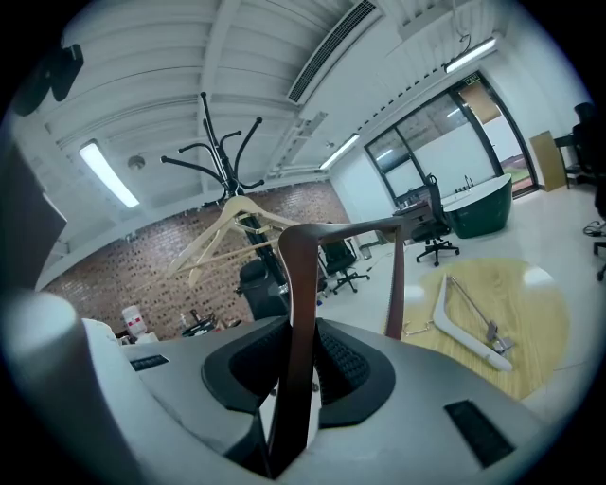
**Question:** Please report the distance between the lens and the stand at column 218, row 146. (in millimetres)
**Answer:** 759 mm

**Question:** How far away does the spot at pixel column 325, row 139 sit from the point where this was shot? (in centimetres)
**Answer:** 489.1 cm

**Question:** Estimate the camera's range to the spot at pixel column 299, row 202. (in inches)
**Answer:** 240.8 in

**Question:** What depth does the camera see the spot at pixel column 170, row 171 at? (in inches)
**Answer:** 118.6 in

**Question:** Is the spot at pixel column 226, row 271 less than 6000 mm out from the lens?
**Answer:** yes

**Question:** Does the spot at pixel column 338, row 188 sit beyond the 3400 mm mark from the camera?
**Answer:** yes

